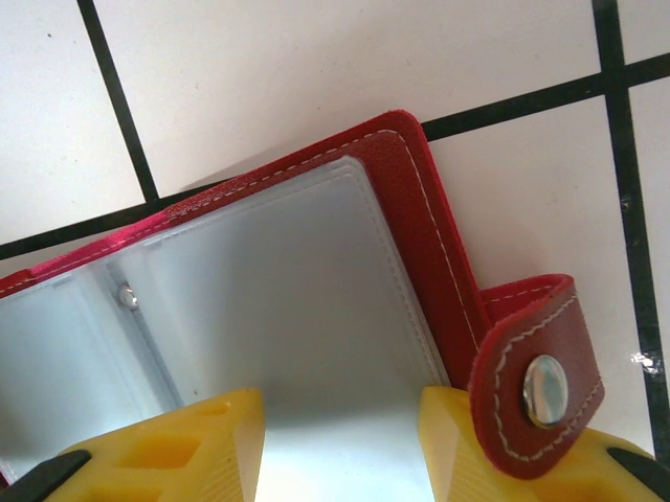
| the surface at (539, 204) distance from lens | 0.082 metres. |
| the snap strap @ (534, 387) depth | 0.055 metres. |
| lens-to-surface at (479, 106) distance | 0.080 metres. |
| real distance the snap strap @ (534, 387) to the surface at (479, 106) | 0.053 metres. |
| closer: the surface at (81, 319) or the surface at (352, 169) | The surface at (352, 169). |
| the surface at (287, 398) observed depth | 0.093 metres. |
